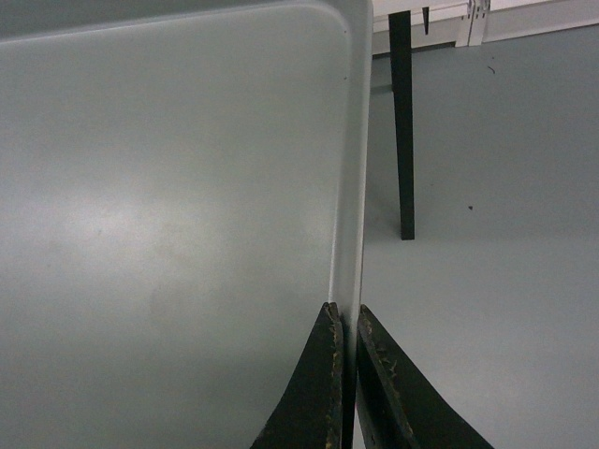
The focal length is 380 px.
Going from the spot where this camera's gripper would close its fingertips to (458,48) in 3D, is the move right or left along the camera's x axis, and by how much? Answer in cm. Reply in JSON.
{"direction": "right", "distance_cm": 50.5}

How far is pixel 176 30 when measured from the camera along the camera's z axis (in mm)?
156

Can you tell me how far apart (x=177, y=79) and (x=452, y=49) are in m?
1.359

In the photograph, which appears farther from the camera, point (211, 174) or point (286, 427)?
point (211, 174)

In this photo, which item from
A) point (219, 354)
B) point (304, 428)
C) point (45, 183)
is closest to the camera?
point (304, 428)

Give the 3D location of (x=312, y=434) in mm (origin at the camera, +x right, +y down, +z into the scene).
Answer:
(1, 33, 60)

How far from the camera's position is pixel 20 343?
0.406 ft

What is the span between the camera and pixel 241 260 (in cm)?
11.4

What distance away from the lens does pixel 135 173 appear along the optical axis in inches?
5.19

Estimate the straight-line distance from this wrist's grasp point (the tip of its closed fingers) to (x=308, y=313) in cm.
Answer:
0.9

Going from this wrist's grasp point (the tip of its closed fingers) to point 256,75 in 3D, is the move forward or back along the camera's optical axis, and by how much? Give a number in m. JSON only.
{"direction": "forward", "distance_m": 0.035}

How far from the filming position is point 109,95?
0.488ft

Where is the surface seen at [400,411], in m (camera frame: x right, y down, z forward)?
(0.016, 0.031, 0.065)

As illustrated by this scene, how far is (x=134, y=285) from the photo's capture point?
0.119m

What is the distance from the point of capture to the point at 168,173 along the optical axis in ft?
0.424

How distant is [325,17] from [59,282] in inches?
5.34

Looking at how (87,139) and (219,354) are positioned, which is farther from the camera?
(87,139)

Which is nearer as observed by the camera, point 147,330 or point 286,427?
point 286,427

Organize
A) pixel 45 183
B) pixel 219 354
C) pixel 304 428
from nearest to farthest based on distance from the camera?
pixel 304 428 < pixel 219 354 < pixel 45 183

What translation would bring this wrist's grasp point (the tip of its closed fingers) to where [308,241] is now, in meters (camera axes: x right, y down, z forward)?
(-0.008, -0.020, 0.010)

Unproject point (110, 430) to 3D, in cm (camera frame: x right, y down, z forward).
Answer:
(-5.7, 5.9, 10.9)

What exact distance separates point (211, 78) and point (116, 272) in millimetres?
78

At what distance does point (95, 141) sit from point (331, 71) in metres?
0.091

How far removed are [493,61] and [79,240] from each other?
1.374 meters

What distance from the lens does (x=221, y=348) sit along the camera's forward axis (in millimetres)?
106

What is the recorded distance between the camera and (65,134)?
145mm

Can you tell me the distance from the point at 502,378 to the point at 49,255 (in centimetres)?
93.2
